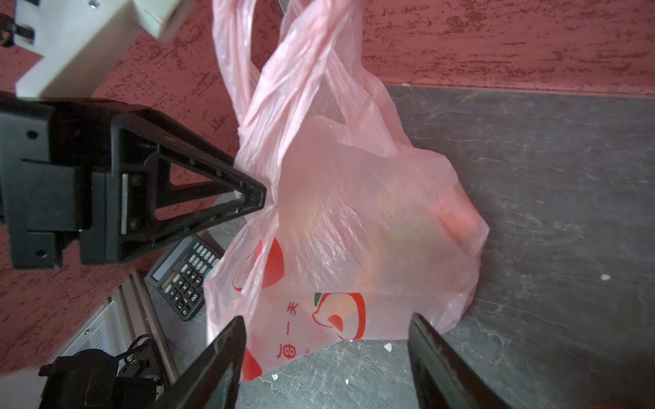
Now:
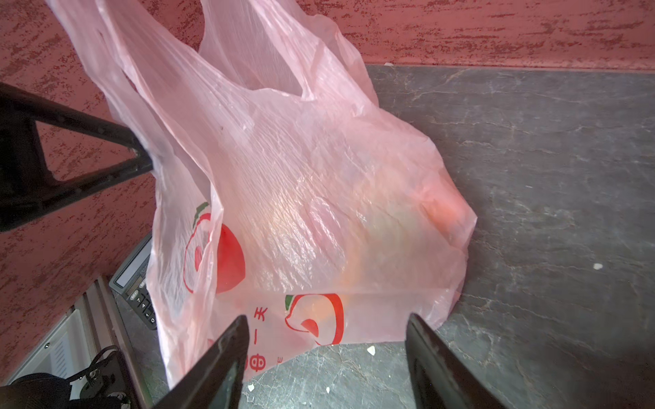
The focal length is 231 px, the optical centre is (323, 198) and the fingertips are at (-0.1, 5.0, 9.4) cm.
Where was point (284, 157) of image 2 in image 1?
[321, 172]
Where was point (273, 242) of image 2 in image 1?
[308, 245]
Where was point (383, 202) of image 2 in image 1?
[403, 212]
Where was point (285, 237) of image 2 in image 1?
[317, 241]
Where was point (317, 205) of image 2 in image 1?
[346, 213]
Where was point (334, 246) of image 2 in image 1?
[361, 250]
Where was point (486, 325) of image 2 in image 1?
[498, 328]
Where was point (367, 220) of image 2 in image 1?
[389, 228]
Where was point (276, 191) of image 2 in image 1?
[312, 200]
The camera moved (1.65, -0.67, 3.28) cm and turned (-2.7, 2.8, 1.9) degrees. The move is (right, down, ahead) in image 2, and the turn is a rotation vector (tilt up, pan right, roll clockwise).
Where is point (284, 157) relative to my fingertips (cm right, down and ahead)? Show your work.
Same point in image 1: (321, 172)
Lens distortion: small
Without the rotation = (321, 172) rotated by (2.7, -2.8, -1.9) degrees = (309, 161)
Disparity in x = 309 - 284 = 25 px
Pixels from centre = 309 - 323 = -14 px
Depth = (focal length * move right - pixels from centre * move ahead) / disparity = (231 * 1.65 - (-14) * 3.28) / 25 = (381.15 - (-45.92)) / 25 = 427.07 / 25 = 17.1 cm
Right of the camera ≈ -2.9 cm
Down from the camera ≈ -2.8 cm
From the fingertips = (right, down, depth) - fingertips = (-2.9, -2.8, 17.1) - (-0.1, 5.0, 9.4) = (-2.8, -7.8, 7.7) cm
Between the fingers? no
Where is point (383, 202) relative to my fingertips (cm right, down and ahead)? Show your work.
Same point in image 1: (403, 212)
Lens distortion: small
Without the rotation = (403, 212) rotated by (2.7, -2.8, -1.9) degrees = (391, 199)
Disparity in x = 391 - 383 = 8 px, too small to triangulate
Depth by eye ≈ 18.3 cm
Right of the camera = (x - centre x) * depth / focal length = (383 - 323) * 18.3 / 231 = 4.8 cm
Down from the camera = (y - centre y) * depth / focal length = (202 - 198) * 18.3 / 231 = 0.3 cm
From the fingertips = (right, down, depth) - fingertips = (4.8, 0.3, 18.3) - (-0.1, 5.0, 9.4) = (4.9, -4.7, 8.9) cm
Between the fingers? no
